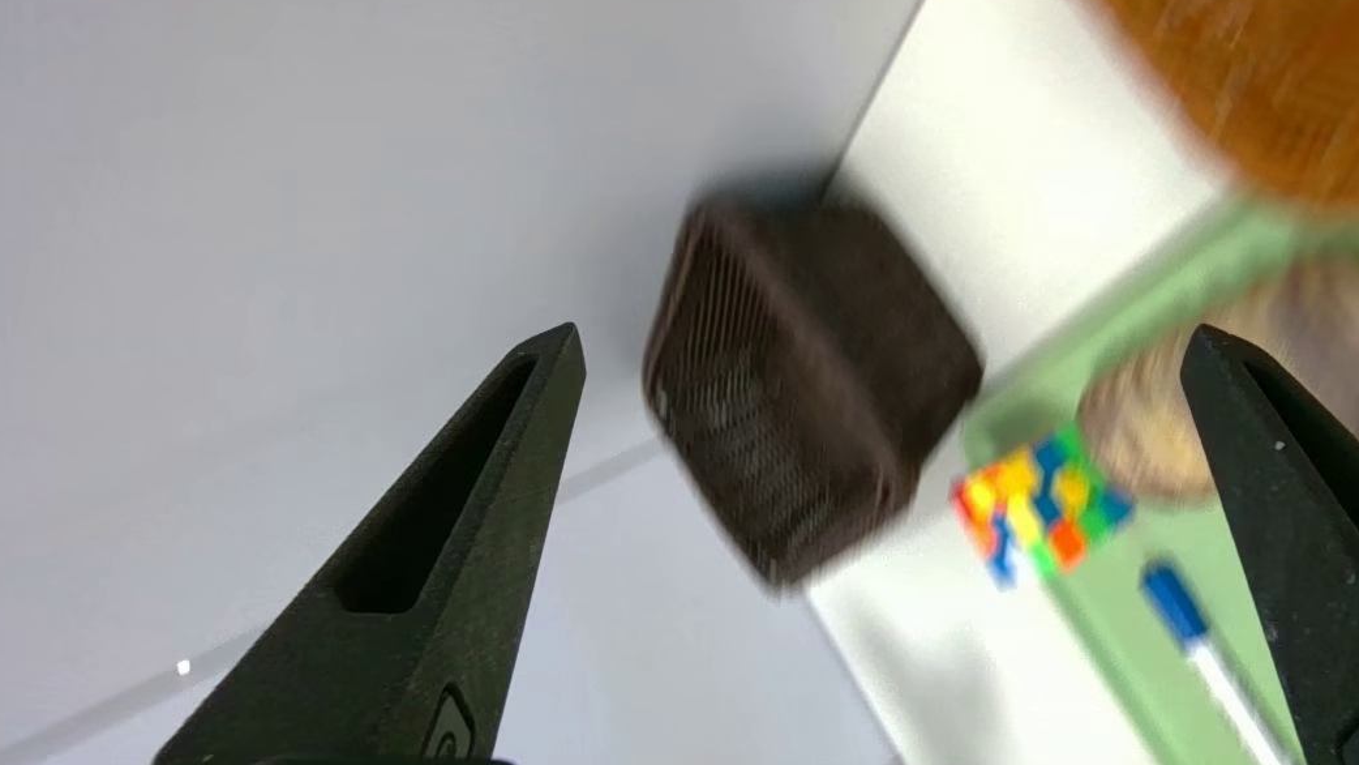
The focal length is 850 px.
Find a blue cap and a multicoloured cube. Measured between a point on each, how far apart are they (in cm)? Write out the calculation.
Blue cap: pixel (1160, 580), depth ≈ 40.2 cm
Multicoloured cube: pixel (1038, 504), depth ≈ 39.4 cm
Gap in the image plane ≈ 7.1 cm
Depth gap = 40.2 − 39.4 = 0.8 cm
Distance = √(gap in the image plane² + depth gap²) = √(7.1² + 0.8²) = 7.1 cm
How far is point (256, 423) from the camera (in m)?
0.423
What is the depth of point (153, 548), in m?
0.483
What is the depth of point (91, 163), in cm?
25.2
